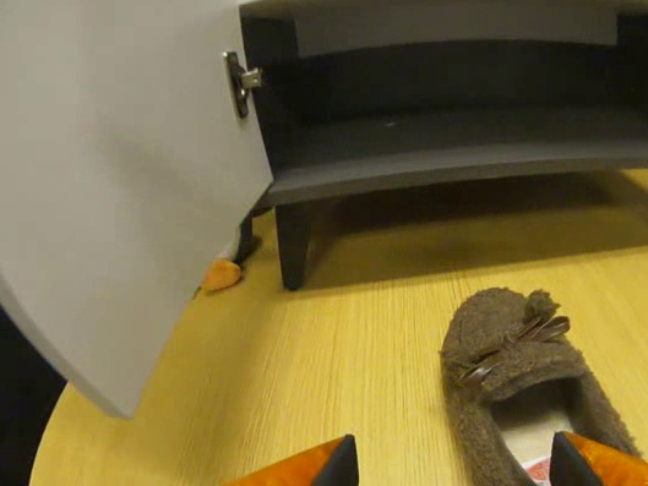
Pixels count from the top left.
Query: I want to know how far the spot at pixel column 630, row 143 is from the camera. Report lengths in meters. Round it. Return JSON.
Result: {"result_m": 0.27}
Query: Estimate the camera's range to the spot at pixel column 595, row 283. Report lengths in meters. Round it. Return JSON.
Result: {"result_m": 0.28}
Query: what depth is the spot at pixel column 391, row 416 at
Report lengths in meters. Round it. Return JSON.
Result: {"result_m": 0.24}
